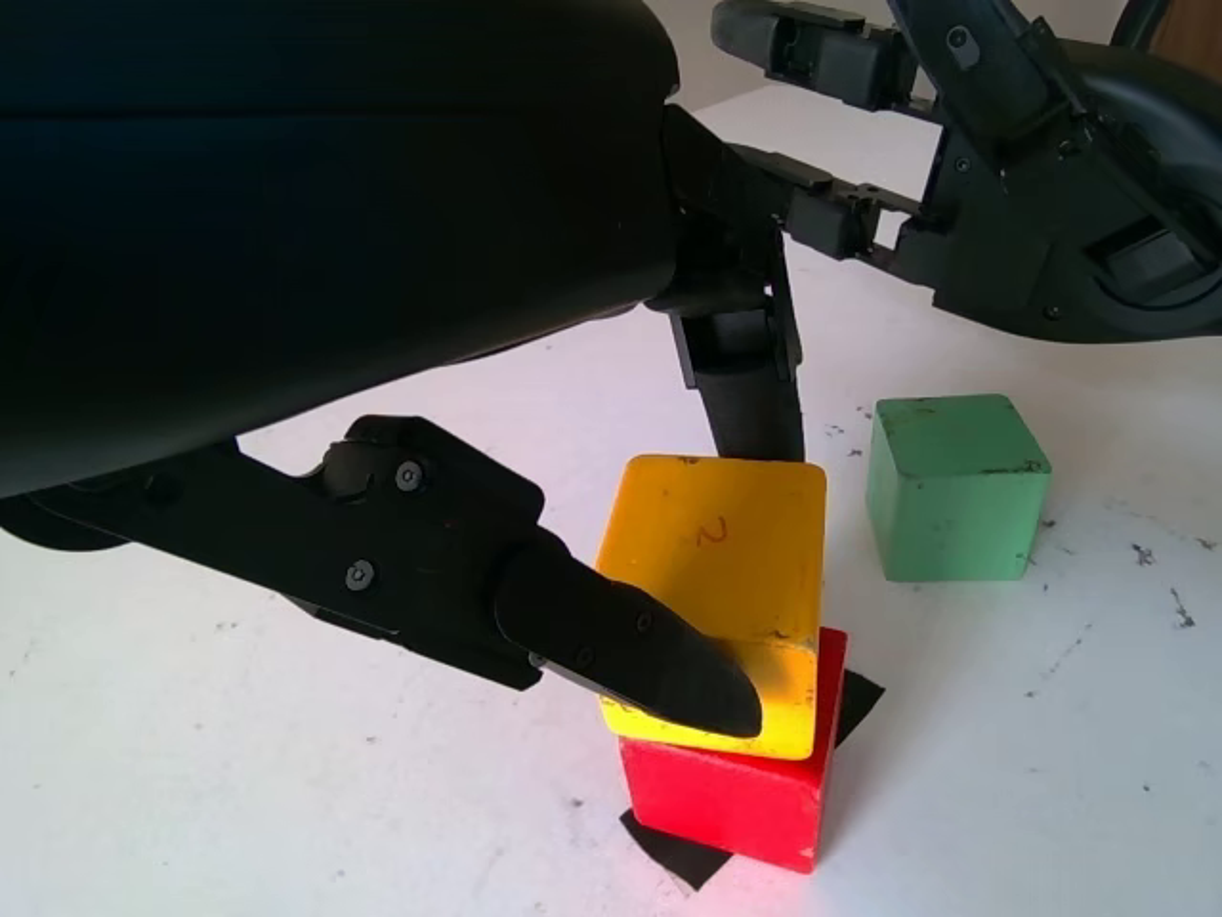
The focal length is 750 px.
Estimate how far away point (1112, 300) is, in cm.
22.4
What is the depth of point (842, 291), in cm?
44.7
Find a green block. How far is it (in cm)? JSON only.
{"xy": [961, 472], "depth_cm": 24.1}
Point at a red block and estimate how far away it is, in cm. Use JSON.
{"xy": [753, 807], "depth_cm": 18.2}
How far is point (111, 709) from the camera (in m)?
0.271
